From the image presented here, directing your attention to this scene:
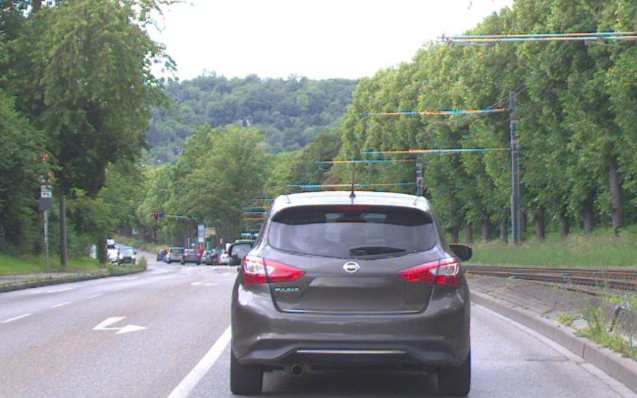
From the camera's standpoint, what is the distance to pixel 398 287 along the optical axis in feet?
55.7

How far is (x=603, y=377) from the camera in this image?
67.5 ft

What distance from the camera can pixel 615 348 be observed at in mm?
22725

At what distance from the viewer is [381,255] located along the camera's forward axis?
17207mm

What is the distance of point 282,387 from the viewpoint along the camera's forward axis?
17443 millimetres

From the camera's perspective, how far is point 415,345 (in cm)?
1690

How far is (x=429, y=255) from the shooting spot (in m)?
17.2

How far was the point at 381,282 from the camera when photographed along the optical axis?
55.8ft
